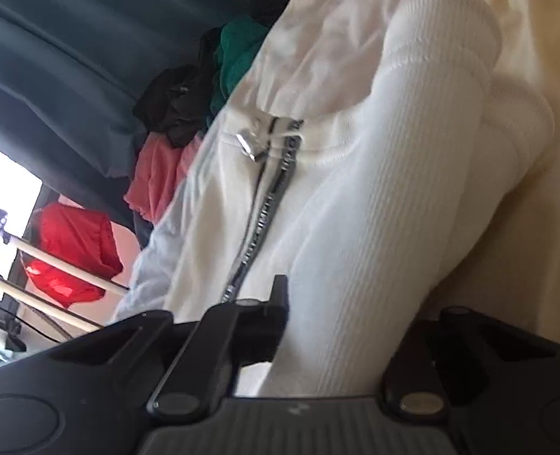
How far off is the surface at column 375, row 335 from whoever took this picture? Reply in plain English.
About 0.073 m from the camera.
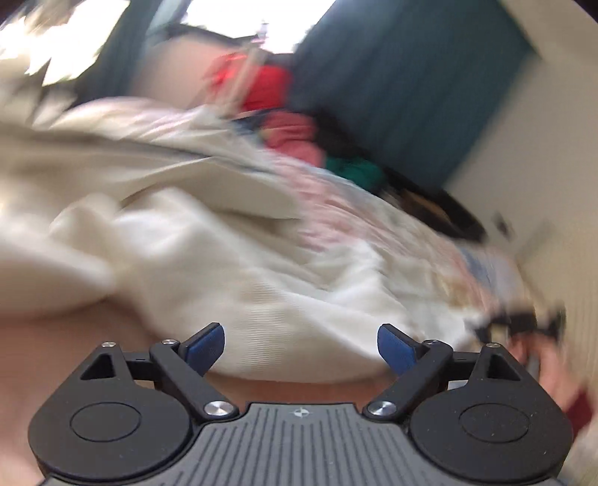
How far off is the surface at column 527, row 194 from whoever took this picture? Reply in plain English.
About 1.366 m from the camera.
